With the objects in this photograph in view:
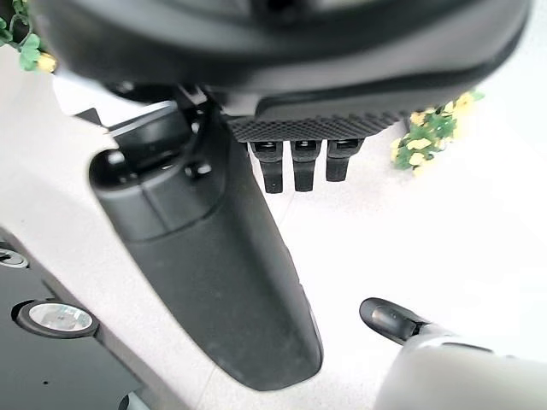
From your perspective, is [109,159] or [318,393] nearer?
[109,159]

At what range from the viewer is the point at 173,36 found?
0.140 ft

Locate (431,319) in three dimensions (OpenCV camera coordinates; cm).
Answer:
(30.0, 20.5, 48.2)

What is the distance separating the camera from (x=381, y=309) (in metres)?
0.497

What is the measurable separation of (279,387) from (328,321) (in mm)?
487

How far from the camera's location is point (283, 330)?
0.072 m

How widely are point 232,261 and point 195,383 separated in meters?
0.629

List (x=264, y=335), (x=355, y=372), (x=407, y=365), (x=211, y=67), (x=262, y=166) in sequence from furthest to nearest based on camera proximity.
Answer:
(x=355, y=372)
(x=407, y=365)
(x=262, y=166)
(x=264, y=335)
(x=211, y=67)

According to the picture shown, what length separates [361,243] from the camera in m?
0.547

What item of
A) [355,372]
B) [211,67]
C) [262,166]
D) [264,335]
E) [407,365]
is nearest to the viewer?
[211,67]

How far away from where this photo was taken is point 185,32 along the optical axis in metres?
0.042

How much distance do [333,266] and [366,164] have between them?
0.242 m

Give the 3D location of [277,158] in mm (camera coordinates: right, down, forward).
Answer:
(3, -30, 147)

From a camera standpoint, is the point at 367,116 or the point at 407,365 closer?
the point at 367,116

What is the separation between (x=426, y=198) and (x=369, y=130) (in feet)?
1.729

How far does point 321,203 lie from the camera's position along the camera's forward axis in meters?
0.593

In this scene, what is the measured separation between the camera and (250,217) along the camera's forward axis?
0.063 m

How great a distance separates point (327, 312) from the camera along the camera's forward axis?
1.746 ft

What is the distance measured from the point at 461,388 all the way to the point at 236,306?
17.3 centimetres

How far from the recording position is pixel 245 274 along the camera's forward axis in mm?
62

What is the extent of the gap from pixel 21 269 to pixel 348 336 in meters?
0.962

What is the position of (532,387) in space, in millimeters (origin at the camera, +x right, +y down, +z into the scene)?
(141, 97, 134)

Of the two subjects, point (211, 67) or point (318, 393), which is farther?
point (318, 393)
